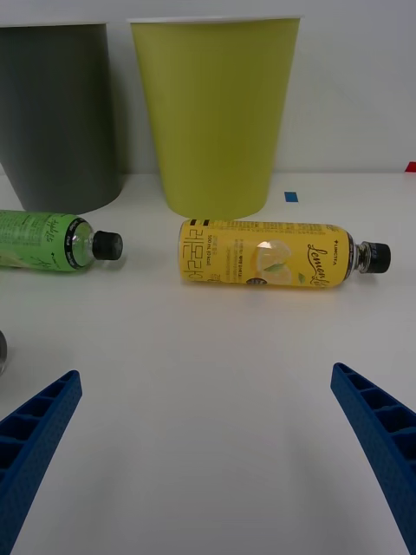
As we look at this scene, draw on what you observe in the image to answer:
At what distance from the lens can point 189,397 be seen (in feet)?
0.844

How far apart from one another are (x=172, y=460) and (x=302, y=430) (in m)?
0.091

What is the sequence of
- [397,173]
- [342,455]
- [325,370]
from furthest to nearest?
[397,173], [325,370], [342,455]

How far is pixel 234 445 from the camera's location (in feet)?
0.747

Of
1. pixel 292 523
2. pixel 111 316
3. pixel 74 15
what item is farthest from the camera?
pixel 74 15

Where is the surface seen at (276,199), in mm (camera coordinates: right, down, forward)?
(109, -121, 527)

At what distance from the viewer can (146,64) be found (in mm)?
379

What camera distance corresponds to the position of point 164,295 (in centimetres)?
35.3

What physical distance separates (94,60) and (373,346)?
1.469 ft

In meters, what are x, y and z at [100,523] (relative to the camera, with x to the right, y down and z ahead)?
(-0.061, 0.141, 0.194)

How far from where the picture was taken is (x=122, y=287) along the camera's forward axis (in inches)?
14.33

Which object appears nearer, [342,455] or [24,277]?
[342,455]

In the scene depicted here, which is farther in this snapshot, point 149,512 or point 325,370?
point 325,370

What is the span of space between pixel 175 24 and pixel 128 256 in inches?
9.58

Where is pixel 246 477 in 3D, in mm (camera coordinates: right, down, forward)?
(25, 125, 211)

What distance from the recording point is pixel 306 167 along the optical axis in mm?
608

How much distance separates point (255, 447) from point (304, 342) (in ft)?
0.348

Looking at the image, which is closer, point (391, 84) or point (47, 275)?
point (47, 275)

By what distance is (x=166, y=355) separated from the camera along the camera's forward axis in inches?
11.43

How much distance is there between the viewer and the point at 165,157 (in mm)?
448

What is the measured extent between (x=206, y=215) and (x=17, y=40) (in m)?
0.282

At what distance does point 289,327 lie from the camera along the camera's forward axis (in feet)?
1.027

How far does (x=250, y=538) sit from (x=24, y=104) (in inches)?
18.47
